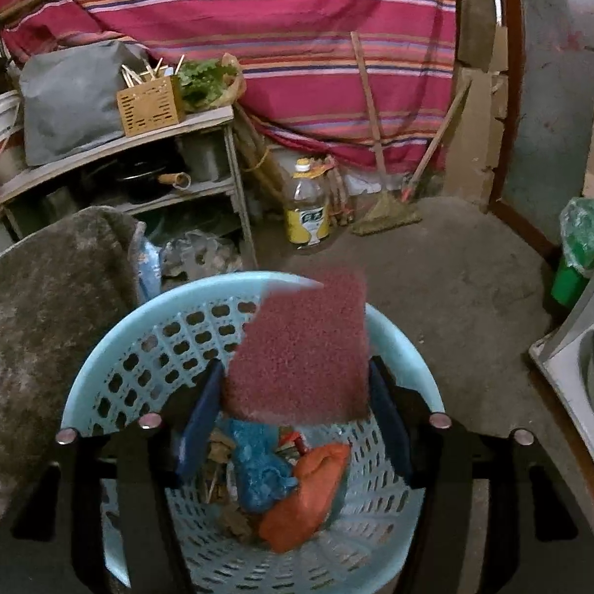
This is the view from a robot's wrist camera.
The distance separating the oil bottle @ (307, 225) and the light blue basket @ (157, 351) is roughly 0.839 metres.
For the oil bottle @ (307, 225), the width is 0.148 metres.
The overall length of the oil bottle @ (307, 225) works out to 0.321 metres.
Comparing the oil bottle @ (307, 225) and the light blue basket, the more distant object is the oil bottle.
